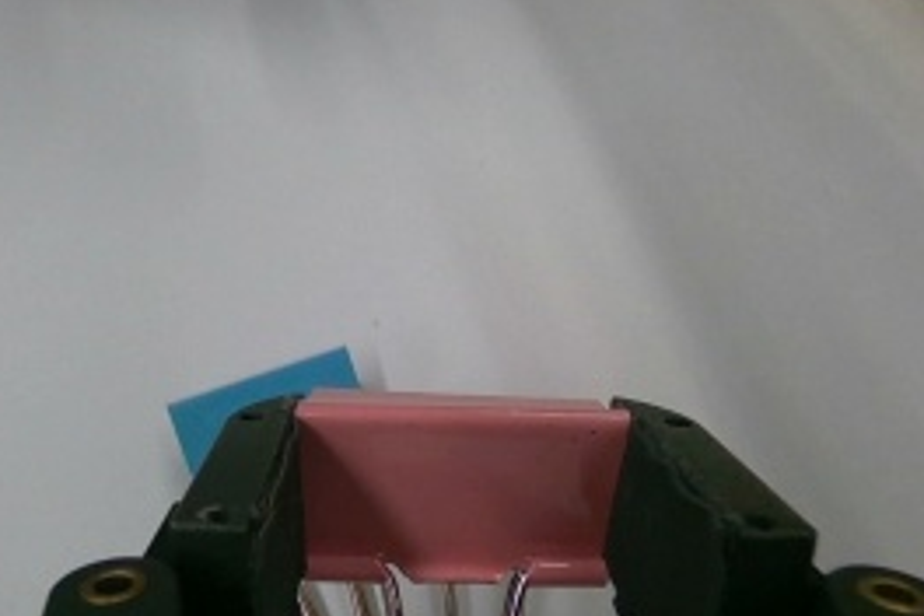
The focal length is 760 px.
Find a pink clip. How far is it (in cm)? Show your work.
Location: (460, 484)
Endpoints: (307, 484), (611, 494)
Apparent span = √((611 - 307)² + (494 - 484)²) = 304 px
Real span ≈ 3.3 cm
Distance from the camera = focal length · real span / apparent span = 760 · 3.3 / 304 = 8.2 cm
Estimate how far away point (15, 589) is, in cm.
16.4
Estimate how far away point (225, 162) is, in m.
0.222
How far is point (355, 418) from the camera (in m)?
0.080
